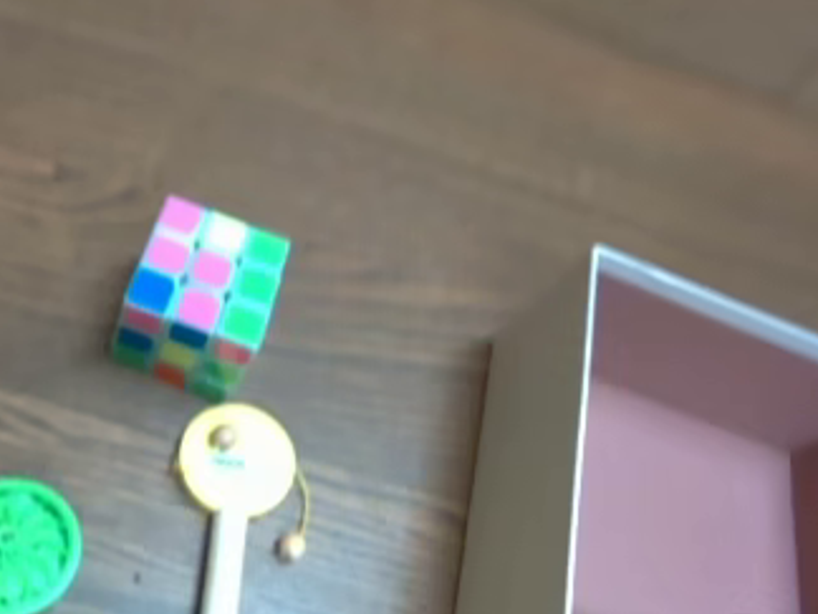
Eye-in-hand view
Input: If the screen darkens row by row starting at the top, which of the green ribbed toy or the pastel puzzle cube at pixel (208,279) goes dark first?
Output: the pastel puzzle cube
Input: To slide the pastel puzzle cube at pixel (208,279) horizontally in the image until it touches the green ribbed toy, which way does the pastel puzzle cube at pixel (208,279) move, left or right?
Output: left
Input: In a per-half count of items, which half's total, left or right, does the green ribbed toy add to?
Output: left
